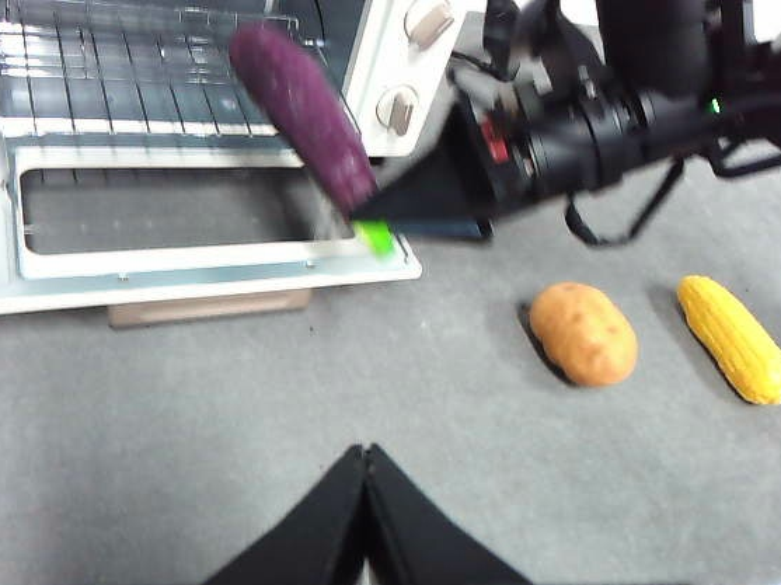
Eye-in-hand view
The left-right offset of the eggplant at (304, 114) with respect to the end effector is 3.5 centimetres left.
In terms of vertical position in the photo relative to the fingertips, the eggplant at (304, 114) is further up.
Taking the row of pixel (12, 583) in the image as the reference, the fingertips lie above it.
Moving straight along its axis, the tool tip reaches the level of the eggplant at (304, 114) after 28.3 centimetres.
